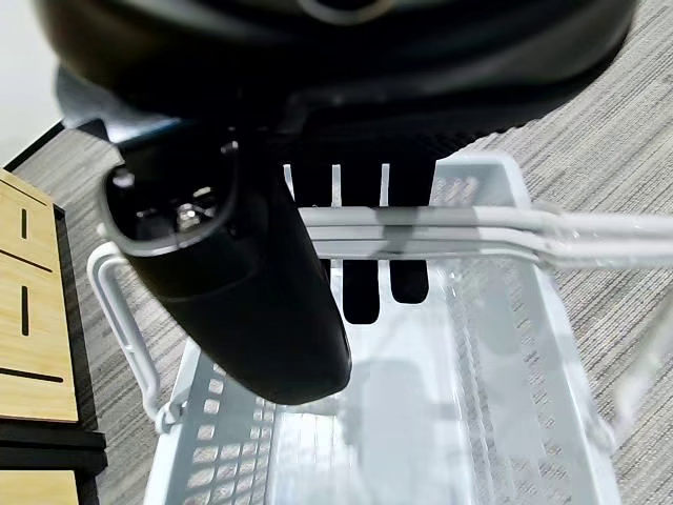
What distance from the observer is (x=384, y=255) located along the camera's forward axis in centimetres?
11.6

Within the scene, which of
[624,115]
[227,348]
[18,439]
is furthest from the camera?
[624,115]

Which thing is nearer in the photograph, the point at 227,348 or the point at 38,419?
the point at 227,348

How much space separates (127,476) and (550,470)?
0.874m

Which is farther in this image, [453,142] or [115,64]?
[453,142]

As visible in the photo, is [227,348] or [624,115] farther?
[624,115]

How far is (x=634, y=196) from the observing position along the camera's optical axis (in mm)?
631

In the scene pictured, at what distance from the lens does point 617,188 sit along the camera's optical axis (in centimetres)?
64.8

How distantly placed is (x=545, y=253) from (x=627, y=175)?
76.5 cm

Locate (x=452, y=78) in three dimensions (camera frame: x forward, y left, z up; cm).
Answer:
(5.0, -1.8, 2.9)

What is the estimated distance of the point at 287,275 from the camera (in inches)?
2.48

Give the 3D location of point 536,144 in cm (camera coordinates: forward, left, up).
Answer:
(76.4, -48.2, 28.5)

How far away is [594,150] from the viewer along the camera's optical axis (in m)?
0.704

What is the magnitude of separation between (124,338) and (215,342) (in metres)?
0.147

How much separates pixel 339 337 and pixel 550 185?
800 millimetres

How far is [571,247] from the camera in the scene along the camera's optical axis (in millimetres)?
122

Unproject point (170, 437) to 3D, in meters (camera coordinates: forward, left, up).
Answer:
(0.217, 0.114, -0.120)

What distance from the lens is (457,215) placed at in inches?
4.49

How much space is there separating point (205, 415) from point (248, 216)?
24.2 centimetres

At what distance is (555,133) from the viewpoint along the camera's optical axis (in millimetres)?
759

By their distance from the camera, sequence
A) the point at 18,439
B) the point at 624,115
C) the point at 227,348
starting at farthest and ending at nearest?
the point at 624,115 > the point at 18,439 > the point at 227,348

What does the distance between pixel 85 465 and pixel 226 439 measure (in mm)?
672

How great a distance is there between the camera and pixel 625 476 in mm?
458
